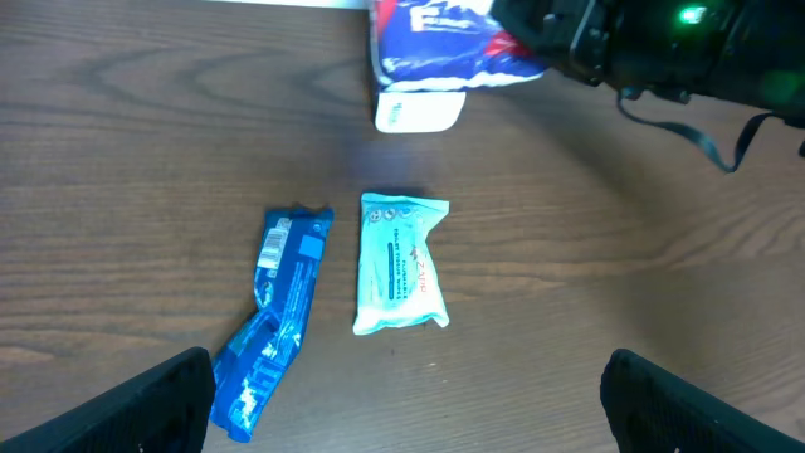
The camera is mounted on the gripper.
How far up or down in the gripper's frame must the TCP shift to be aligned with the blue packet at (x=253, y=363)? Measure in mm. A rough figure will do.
153 mm down

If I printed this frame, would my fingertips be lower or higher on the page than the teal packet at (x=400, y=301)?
lower

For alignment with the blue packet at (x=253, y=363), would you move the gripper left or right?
left

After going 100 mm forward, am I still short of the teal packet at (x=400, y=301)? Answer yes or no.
yes

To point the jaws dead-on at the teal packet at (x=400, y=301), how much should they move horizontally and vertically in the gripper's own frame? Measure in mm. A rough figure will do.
4 mm to the left, then 134 mm down

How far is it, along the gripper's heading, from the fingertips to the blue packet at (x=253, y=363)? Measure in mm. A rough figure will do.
around 158 mm

